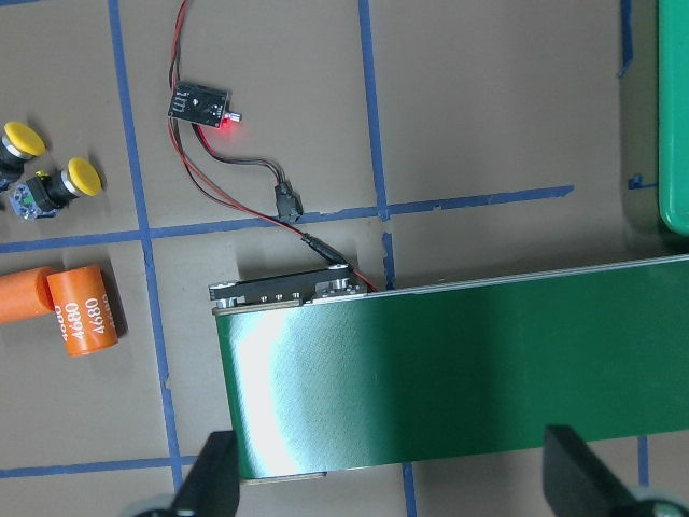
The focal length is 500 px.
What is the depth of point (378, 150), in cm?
48.9
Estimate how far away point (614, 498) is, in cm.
10.9
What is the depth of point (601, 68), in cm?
47.3
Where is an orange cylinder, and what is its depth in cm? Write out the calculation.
Location: (78, 290)
Edge pixels: (72, 269), (93, 351)
Size in pixels = √((93 − 72)² + (351 − 269)²) = 85 px
Actual size ≈ 8.1 cm
Distance = focal length × actual size ÷ size in pixels = 500 × 8.1 ÷ 85 = 47.6 cm
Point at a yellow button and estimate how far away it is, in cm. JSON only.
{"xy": [23, 137], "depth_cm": 47.5}
